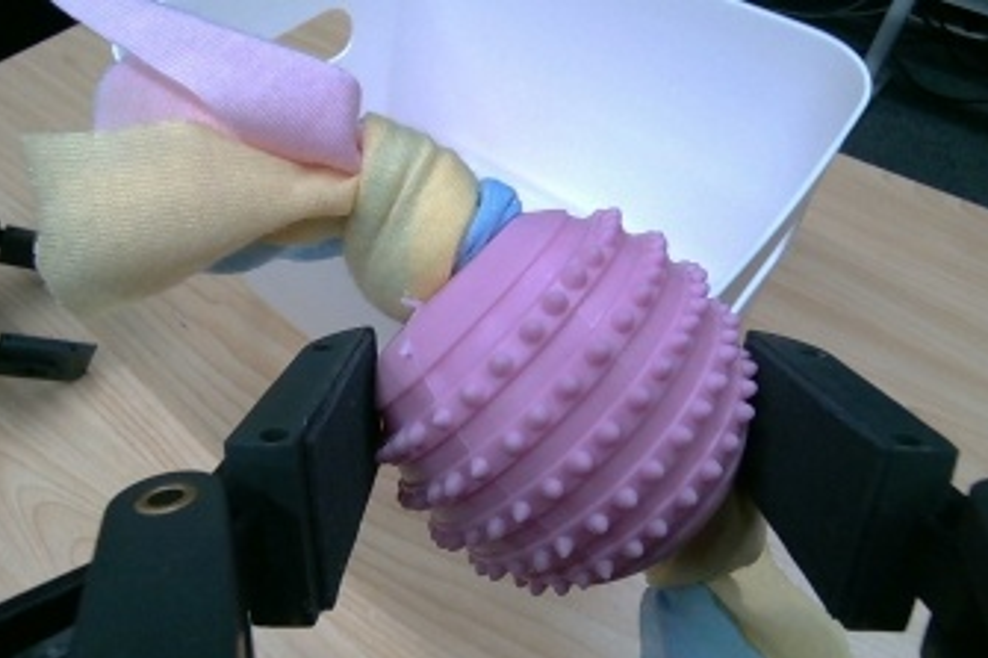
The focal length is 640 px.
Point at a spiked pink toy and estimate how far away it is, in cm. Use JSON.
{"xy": [564, 388], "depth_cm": 7.9}
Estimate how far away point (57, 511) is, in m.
0.293
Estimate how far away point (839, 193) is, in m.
0.411
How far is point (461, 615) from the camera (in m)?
0.266
